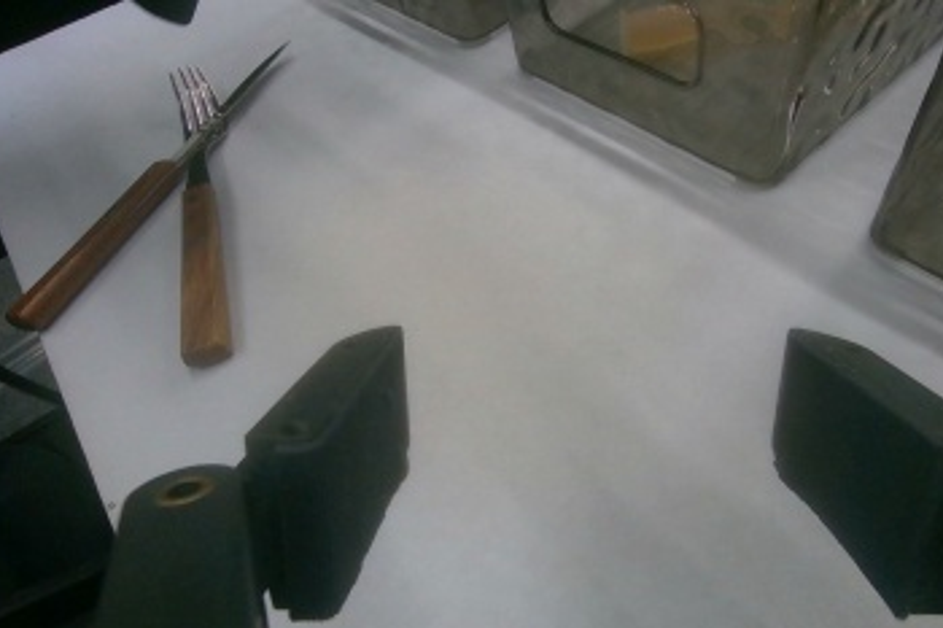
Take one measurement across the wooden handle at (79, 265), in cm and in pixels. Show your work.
Actual span ≈ 9.7 cm
Opposite edges: (20, 325), (178, 167)
Span in pixels = √((178 − 20)² + (325 − 167)²) = 223 px
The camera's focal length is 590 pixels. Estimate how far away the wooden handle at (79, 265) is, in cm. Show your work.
Distance = focal length × actual span ÷ span in pixels = 590 × 9.7 ÷ 223 = 25.7 cm
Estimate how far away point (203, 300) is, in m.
0.223
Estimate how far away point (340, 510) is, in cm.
6.9
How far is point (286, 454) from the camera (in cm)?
6.2
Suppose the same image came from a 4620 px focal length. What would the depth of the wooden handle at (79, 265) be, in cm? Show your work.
Distance = focal length × actual span ÷ span in pixels = 4620 × 9.7 ÷ 223 = 201.0 cm
